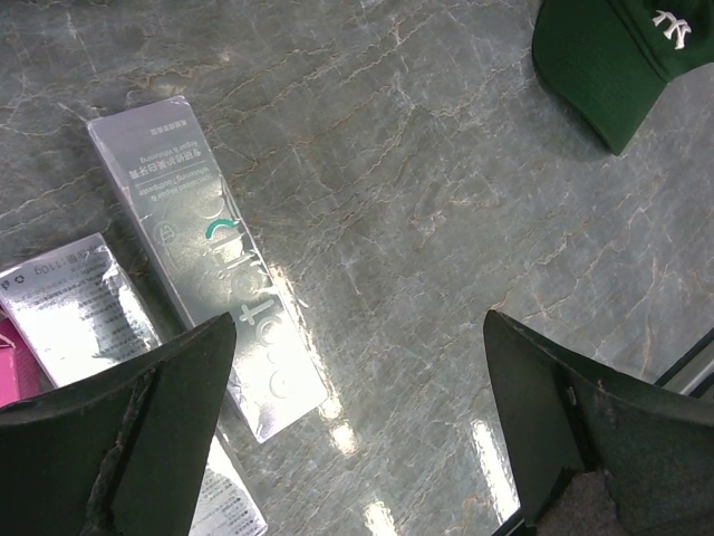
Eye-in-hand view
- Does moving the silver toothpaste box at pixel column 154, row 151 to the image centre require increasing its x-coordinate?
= yes
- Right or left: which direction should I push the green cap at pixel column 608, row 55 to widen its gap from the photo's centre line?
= right
